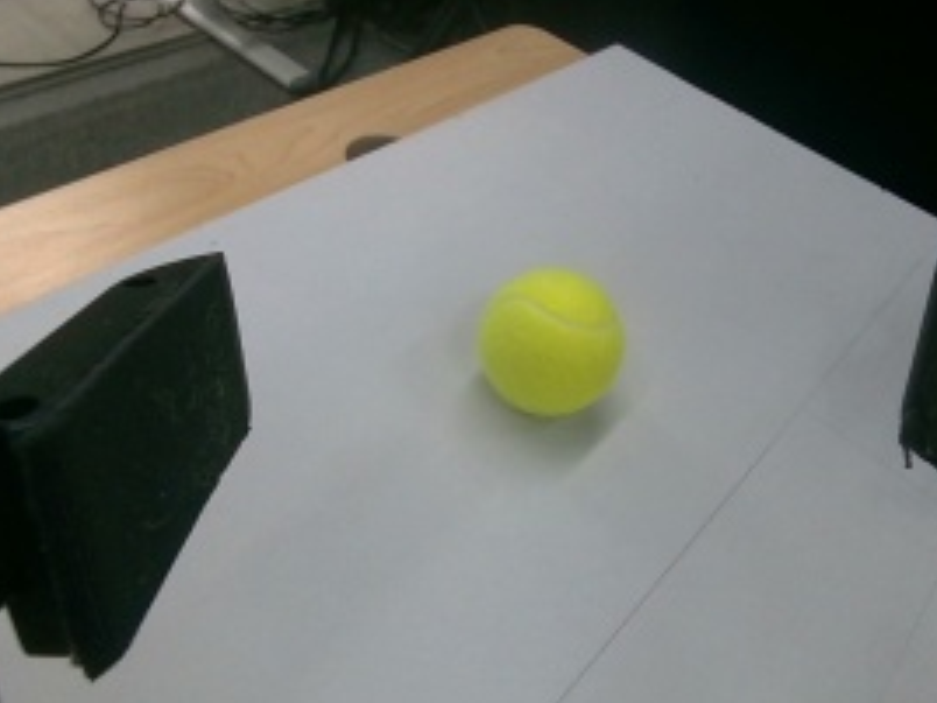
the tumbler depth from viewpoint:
Not in this picture
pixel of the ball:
(550,344)
